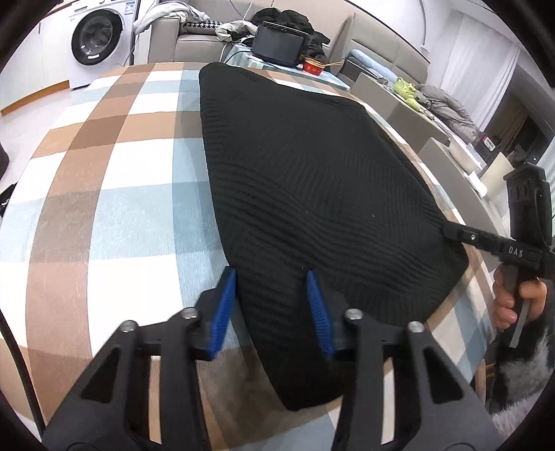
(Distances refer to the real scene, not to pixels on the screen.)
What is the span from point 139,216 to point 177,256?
0.049m

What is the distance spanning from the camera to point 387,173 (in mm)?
248

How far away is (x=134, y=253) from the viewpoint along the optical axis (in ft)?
0.432

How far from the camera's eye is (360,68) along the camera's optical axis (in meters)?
2.041

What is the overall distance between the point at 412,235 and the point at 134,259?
0.261m

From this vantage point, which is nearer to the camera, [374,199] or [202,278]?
[202,278]

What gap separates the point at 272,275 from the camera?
125mm

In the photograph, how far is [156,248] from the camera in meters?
0.140

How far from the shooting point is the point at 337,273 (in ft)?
0.470

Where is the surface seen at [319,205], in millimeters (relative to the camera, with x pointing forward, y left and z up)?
(172, -41, 10)

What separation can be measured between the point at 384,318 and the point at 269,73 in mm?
567

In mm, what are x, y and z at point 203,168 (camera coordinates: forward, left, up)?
(200, 66, 49)

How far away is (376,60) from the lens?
233.1 cm

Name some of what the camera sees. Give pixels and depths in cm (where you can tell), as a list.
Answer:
- black box (278, 45): 81.5 cm
- red bowl (314, 66): 95.9 cm
- checked tablecloth (114, 194): 15.2 cm
- grey sofa (194, 42): 111.1 cm
- black knit garment (305, 180): 18.1 cm
- washing machine (99, 38)

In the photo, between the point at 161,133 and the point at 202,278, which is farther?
the point at 161,133

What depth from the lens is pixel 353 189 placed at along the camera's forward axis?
0.667 feet

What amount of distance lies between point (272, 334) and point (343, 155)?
20.7 centimetres

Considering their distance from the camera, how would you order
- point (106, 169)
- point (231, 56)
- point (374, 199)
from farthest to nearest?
point (231, 56), point (374, 199), point (106, 169)
